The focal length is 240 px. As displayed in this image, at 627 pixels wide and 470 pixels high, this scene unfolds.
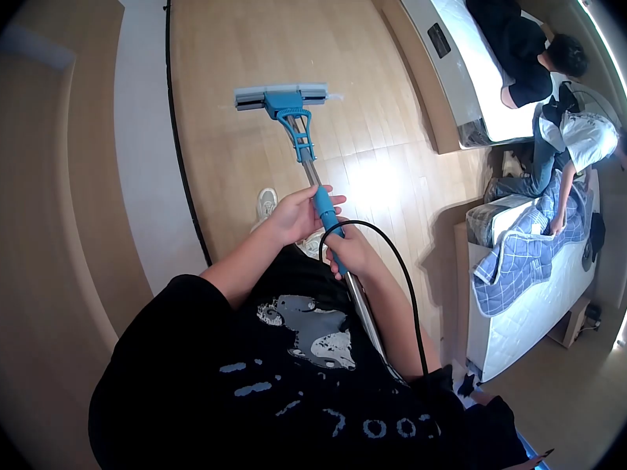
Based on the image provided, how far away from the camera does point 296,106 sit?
23.02 inches

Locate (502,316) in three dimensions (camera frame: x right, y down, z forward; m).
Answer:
(1.122, 0.494, 1.047)

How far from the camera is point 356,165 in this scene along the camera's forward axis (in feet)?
4.49

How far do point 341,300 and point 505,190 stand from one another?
1692 millimetres

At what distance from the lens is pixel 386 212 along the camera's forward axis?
1.44 m

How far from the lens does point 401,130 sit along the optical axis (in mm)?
1340

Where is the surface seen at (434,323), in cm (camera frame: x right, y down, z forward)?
(95.8, 70.9, 164.7)

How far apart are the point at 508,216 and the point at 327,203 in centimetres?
110.1

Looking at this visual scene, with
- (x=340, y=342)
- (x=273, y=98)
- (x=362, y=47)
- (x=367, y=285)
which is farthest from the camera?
(x=362, y=47)

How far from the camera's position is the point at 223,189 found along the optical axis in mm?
1328

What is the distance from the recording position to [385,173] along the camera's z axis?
1.39m

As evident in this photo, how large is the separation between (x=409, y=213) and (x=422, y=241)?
0.700 ft

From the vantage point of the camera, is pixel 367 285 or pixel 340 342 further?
pixel 367 285

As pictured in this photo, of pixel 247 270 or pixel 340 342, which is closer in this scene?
pixel 340 342

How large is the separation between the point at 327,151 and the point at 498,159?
1408 mm

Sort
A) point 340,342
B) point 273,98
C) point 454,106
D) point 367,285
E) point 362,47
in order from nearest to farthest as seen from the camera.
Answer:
point 340,342
point 367,285
point 273,98
point 454,106
point 362,47

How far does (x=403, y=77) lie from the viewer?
128.9 cm

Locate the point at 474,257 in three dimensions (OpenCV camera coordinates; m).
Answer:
(0.939, 0.136, 1.172)

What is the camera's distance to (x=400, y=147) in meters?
1.36

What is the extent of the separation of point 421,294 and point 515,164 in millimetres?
1440

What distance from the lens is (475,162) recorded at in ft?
4.80

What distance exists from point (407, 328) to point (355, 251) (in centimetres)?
15.2
